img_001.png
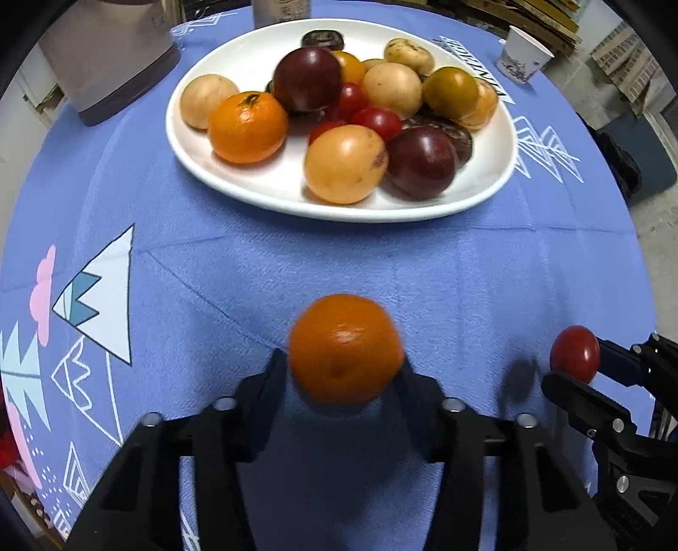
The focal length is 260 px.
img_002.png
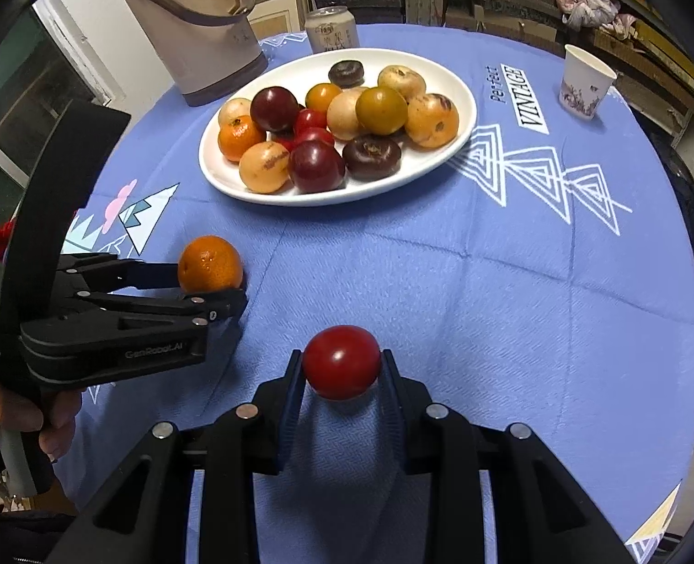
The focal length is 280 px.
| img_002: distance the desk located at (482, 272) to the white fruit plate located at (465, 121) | 4.8 inches |
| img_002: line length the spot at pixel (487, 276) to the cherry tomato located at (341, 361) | 4.6 inches |
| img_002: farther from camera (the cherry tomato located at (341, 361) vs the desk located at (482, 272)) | the desk |
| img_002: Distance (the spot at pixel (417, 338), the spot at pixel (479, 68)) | 14.3 inches |
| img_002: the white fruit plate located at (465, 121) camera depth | 7.2 inches |
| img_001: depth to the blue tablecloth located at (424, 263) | 5.6 inches |
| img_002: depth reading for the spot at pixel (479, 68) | 10.4 inches |
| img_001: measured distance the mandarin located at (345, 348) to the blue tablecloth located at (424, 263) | 3.1 inches |
